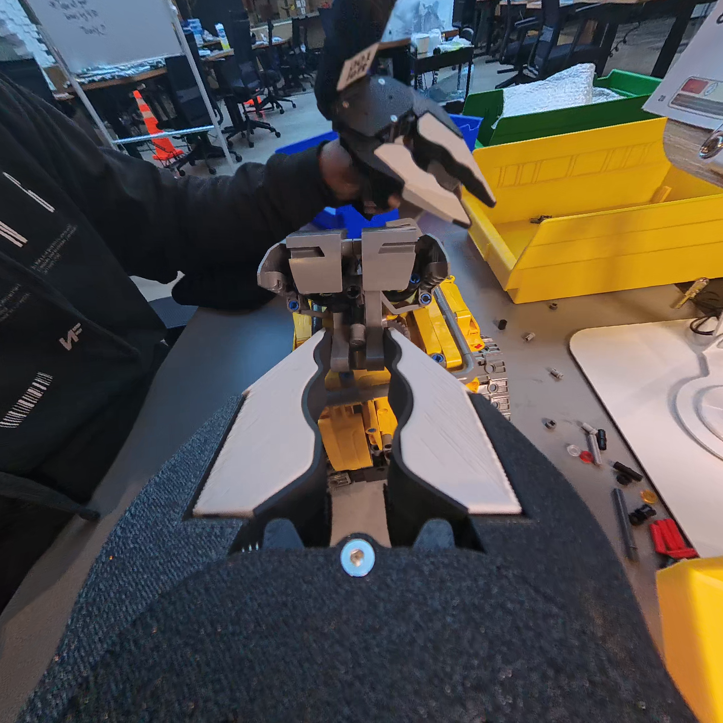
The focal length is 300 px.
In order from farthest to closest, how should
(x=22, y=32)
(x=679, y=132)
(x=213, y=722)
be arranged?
(x=22, y=32), (x=679, y=132), (x=213, y=722)

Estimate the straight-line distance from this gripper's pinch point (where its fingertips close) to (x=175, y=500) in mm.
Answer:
106

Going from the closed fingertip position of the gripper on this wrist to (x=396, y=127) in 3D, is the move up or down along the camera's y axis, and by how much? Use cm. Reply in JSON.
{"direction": "up", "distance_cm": 19.3}

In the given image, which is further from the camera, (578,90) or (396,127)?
(578,90)

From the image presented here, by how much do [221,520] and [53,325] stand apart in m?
0.292

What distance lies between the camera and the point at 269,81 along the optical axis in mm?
4484

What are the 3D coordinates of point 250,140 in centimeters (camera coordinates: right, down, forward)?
(-140.9, -280.7, 385.5)

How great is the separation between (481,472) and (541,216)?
0.501 m

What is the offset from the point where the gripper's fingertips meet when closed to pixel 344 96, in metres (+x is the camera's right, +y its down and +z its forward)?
(-0.015, -0.215, 0.110)

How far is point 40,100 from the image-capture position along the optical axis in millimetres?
297

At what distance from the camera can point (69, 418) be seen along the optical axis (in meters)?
0.243

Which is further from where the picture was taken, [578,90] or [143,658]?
[578,90]

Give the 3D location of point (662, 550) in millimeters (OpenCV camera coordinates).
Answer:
(180, 113, 181)

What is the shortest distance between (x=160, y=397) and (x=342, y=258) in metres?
0.291

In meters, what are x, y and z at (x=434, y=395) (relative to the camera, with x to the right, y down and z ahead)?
(0.023, 0.011, 0.094)

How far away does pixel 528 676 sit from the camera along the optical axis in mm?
40

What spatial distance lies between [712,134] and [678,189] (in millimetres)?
342

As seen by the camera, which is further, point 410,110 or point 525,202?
point 525,202

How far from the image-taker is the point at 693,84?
0.647 feet

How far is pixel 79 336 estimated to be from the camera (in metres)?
0.262

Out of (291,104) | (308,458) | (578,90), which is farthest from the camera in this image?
(291,104)

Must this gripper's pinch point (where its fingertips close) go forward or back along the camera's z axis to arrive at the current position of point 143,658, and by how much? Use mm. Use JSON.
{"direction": "back", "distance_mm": 112}

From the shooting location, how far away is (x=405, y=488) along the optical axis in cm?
7.2

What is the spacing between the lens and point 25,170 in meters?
0.254

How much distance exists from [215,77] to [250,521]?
498.1cm

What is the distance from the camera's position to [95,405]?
264 millimetres
